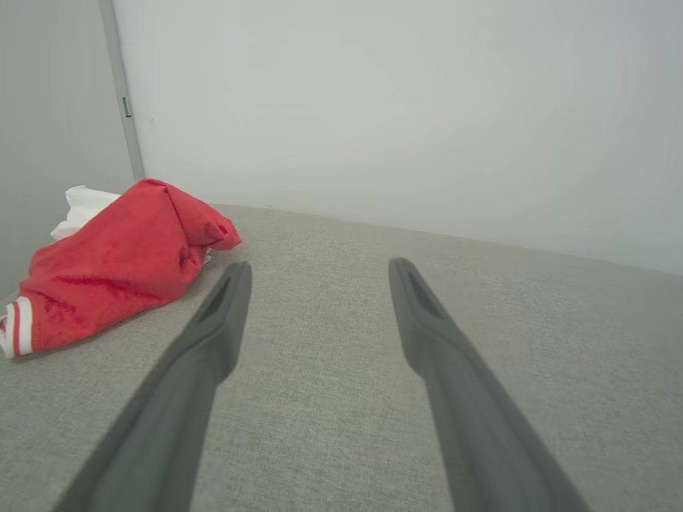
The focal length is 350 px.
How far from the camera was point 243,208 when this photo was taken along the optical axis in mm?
533

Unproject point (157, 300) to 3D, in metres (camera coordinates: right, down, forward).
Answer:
(-0.161, 0.039, 0.304)

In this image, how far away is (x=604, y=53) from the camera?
1.632 ft

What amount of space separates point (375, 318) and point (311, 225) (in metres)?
0.215

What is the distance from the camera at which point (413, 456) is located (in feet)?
0.700

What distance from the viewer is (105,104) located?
612 mm

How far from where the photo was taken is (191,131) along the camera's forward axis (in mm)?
680

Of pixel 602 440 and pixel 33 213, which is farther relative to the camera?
pixel 33 213

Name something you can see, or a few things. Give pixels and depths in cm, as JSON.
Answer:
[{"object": "garment", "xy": [119, 266], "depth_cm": 28.1}]

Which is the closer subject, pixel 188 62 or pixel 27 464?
pixel 27 464

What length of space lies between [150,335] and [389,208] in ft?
1.613

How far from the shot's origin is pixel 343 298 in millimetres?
335

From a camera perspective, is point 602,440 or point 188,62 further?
point 188,62

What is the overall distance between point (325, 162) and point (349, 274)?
1.146 ft

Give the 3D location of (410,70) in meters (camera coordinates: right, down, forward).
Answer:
(0.113, -0.303, 0.559)

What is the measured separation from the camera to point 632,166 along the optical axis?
0.559 m

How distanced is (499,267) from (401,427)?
260mm

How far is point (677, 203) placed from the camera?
57.2cm
